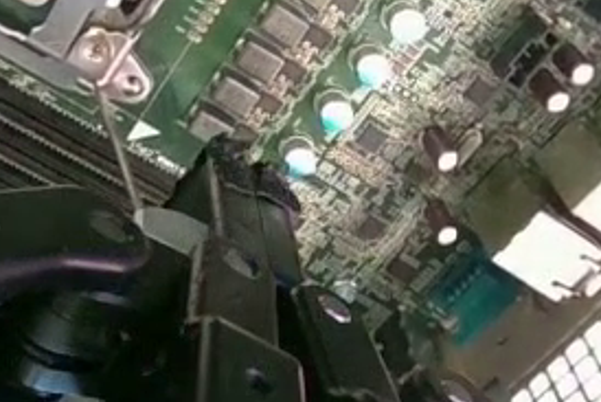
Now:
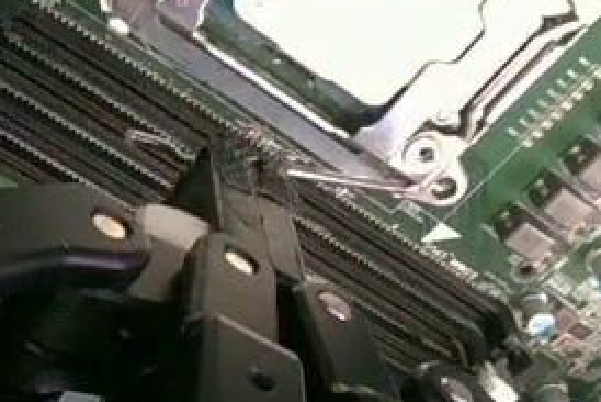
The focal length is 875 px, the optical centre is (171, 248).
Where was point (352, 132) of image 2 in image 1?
[26, 33]
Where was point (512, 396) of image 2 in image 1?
hidden
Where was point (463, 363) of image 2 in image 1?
hidden
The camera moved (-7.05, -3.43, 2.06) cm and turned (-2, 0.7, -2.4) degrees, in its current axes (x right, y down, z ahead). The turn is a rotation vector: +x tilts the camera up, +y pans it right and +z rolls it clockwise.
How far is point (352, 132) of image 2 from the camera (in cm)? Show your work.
In image 1: (26, 33)
Lens distortion: small
Without the rotation = (26, 33) rotated by (2, -0.7, 2.4) degrees = (23, -6)
Disparity in x = 23 − 352 = -329 px
Pixels from centre = 23 − 171 = -148 px
Depth = (focal length × move right − pixels from centre × move ahead) / disparity = (875 × (-7.05) − (-148) × 2.06) / (-329) = (-6168.75 − (-304.88)) / (-329) = -5863.87 / (-329) = 17.8 cm
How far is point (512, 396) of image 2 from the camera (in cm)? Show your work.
In image 1: hidden, so can't triangulate
Estimated depth ≈ 20.3 cm
